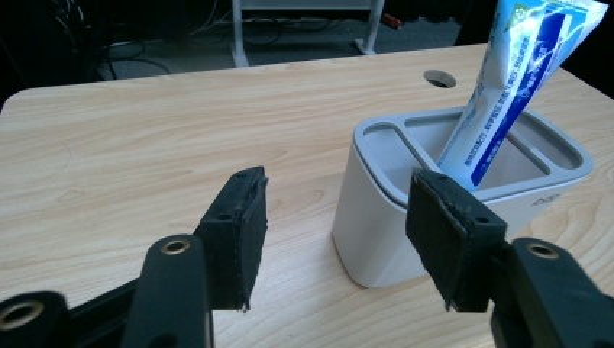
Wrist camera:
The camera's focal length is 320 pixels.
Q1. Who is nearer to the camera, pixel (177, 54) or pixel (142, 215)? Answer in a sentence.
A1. The nearer one is pixel (142, 215).

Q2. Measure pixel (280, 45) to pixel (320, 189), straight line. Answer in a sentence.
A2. It's about 1.665 metres.

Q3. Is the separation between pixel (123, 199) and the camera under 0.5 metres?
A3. yes

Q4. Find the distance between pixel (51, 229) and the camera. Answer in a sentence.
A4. It's about 0.253 metres away.

